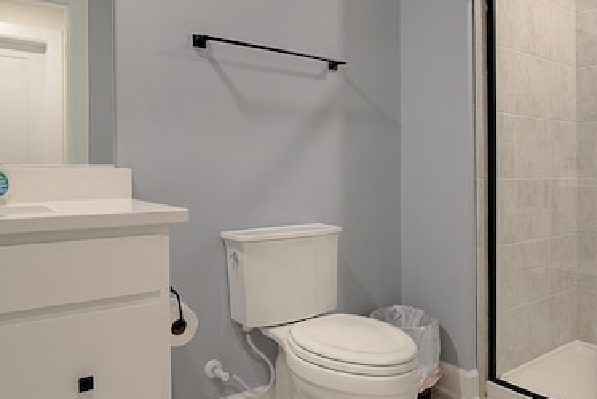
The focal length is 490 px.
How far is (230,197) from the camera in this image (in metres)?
1.86

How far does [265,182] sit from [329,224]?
0.37 m

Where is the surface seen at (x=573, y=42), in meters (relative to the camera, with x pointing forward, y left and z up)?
(1.95, -1.14, 0.65)

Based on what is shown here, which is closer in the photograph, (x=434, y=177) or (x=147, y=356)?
(x=147, y=356)

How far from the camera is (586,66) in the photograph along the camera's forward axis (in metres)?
1.88

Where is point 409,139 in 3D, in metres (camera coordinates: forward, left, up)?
(2.32, -0.53, 0.29)

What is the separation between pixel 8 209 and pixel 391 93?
5.38ft

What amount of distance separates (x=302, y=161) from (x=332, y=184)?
0.19 meters

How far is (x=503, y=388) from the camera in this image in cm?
209

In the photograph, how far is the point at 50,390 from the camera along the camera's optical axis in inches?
42.1

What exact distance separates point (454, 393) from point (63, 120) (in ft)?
6.06

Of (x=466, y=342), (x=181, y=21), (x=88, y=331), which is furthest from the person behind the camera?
(x=466, y=342)

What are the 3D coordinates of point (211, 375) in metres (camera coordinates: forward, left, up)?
(1.84, 0.31, -0.63)

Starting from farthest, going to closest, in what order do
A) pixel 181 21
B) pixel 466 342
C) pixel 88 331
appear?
pixel 466 342, pixel 181 21, pixel 88 331

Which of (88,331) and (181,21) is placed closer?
(88,331)

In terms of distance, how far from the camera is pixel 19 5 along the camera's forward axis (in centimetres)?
147

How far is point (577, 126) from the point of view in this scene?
194 centimetres

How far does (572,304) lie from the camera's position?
2052mm

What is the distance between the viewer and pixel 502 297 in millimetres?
2164

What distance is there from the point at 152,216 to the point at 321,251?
2.84 ft

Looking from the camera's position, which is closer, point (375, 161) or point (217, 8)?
point (217, 8)

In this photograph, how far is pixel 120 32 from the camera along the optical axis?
161cm

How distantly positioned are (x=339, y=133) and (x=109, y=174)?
0.97 metres
